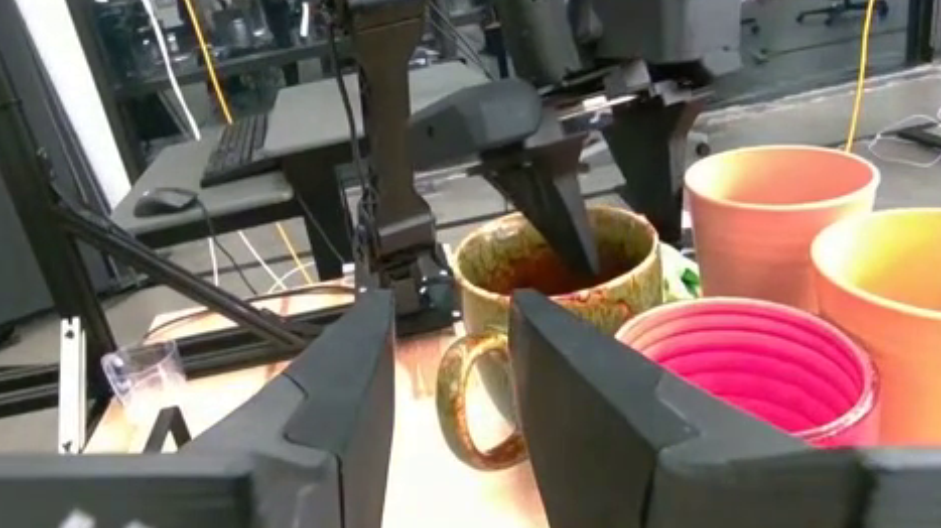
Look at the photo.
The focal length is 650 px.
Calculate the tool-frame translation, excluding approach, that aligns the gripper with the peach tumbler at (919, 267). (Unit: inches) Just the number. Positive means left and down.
(-8.1, 2.5)

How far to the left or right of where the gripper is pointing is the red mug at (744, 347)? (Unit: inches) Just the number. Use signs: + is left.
-5.2

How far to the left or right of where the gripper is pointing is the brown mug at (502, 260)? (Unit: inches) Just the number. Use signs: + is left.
-1.9

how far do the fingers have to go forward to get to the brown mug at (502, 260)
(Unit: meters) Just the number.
0.246

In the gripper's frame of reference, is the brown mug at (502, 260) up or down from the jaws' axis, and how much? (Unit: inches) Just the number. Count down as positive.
4.3

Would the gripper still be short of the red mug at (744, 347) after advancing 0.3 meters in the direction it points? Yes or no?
no

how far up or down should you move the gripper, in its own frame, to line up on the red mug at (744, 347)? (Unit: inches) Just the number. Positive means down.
3.7

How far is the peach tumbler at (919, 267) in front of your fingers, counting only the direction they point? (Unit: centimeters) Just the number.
14.7

